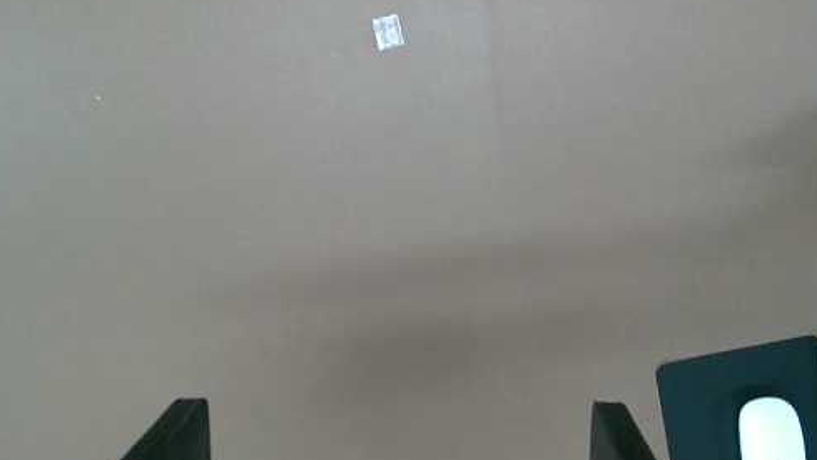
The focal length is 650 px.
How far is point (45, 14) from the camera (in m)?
0.597
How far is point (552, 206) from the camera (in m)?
0.610
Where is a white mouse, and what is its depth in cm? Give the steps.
Location: (771, 450)
Edge pixels: (740, 456), (805, 449)
Size in the image = √((805 - 740)² + (456 - 449)²) = 65 px
Physical size ≈ 6.1 cm
Depth = focal length × physical size / size in the image = 650 × 6.1 / 65 = 61.0 cm
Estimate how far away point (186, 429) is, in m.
0.137
